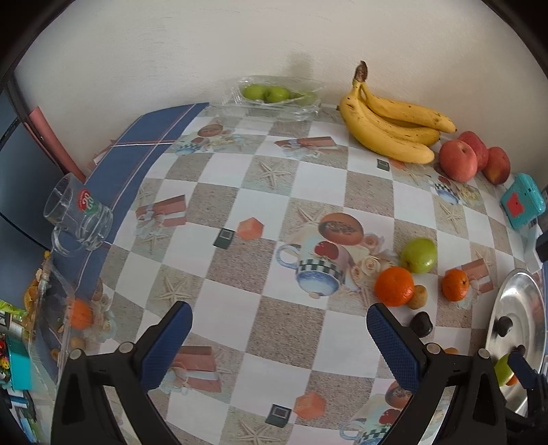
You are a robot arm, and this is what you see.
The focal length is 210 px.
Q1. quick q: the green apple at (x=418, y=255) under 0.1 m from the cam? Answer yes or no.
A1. No.

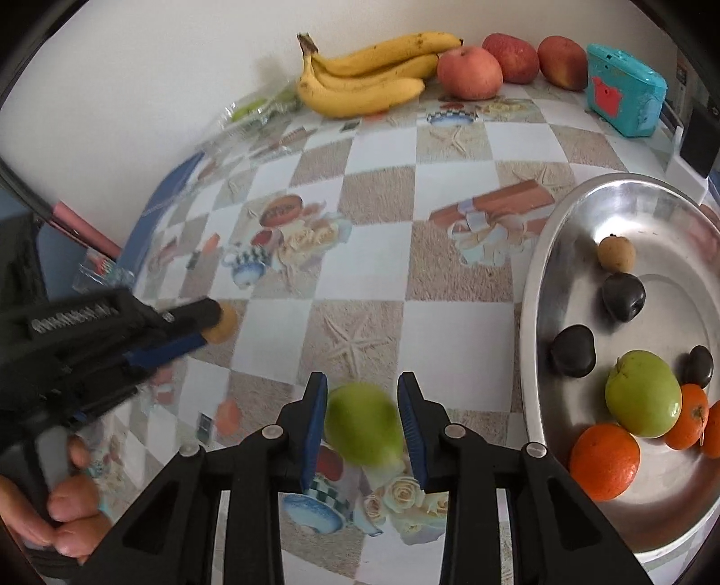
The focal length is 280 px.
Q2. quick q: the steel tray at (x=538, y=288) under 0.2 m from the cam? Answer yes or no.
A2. Yes.

